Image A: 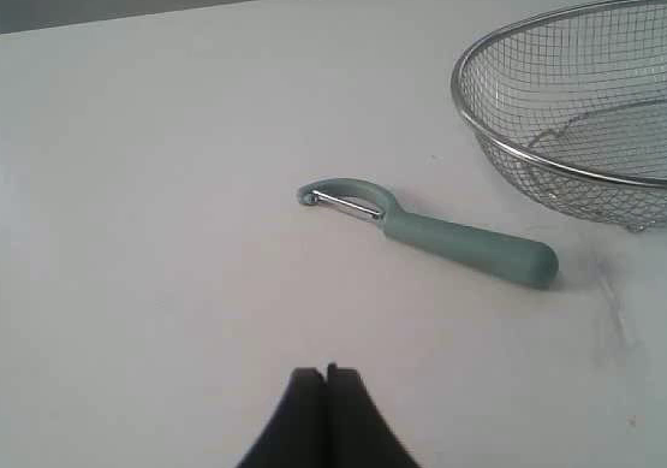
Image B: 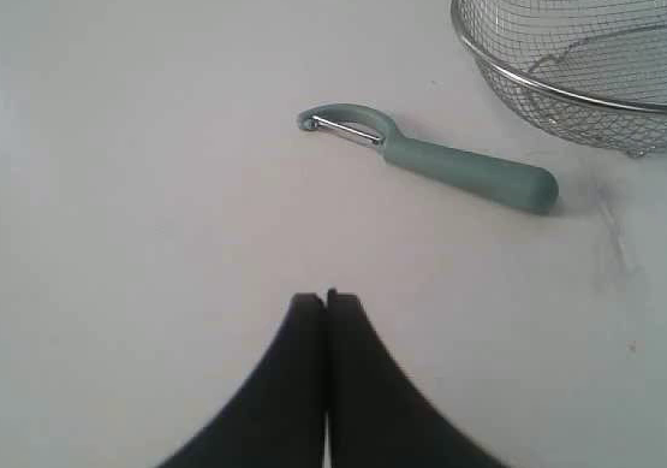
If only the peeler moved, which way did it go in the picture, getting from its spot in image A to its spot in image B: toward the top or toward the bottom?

toward the top

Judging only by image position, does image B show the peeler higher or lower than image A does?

higher

